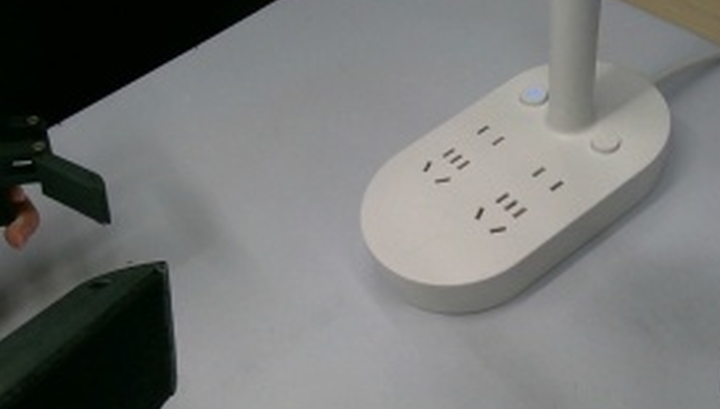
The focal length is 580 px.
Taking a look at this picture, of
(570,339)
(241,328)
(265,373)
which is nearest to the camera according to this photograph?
(570,339)

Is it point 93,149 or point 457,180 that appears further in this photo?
point 93,149

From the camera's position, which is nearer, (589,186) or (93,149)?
(589,186)

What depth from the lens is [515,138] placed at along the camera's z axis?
308mm

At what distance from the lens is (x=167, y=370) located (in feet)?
0.296

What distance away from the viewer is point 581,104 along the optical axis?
285 mm

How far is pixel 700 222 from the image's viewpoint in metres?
0.281

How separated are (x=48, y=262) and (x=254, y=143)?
15.7 cm

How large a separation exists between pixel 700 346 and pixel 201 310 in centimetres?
25.6

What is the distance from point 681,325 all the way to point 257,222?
0.241 meters

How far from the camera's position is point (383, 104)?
39.9cm

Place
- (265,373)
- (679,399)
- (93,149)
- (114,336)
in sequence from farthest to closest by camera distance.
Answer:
(93,149) → (265,373) → (679,399) → (114,336)

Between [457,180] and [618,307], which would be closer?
[618,307]

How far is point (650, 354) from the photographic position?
247 mm

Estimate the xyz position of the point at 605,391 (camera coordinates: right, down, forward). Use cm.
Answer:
(10.8, 8.2, 24.2)

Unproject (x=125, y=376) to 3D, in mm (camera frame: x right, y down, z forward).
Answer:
(-32, 23, 78)

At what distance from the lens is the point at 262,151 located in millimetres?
401

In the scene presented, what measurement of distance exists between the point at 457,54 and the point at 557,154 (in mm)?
148

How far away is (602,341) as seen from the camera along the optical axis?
25.6 centimetres

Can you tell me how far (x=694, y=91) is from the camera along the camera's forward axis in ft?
1.101

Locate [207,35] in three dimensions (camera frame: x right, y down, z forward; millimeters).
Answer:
(-146, -162, 568)

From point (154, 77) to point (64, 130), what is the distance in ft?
0.272

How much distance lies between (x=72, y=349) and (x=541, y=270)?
243 millimetres
